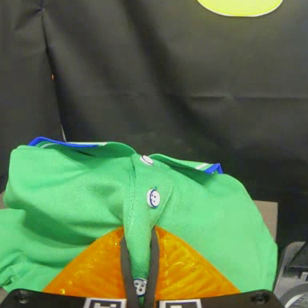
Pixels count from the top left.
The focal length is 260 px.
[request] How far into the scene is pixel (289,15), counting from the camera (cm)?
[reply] 59.4
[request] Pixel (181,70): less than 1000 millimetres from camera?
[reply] Yes
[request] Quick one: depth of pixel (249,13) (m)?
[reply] 0.628
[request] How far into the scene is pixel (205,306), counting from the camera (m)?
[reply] 0.071
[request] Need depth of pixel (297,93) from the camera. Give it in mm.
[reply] 711
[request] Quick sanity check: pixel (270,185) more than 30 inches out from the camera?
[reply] Yes
